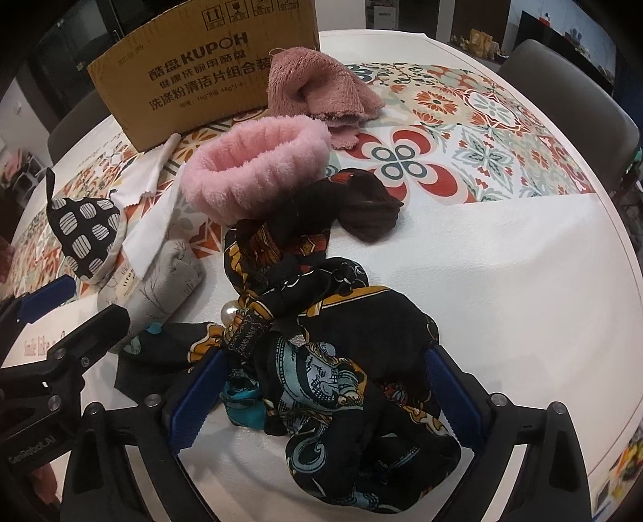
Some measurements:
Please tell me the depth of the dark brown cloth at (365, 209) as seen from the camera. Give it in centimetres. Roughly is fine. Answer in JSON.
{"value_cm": 14}
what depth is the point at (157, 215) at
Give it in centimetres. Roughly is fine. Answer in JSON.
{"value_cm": 15}
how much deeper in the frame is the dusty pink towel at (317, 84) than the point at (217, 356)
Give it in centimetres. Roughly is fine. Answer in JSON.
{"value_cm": 7}
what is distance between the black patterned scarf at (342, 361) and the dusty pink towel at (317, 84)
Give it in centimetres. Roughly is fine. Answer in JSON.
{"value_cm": 21}
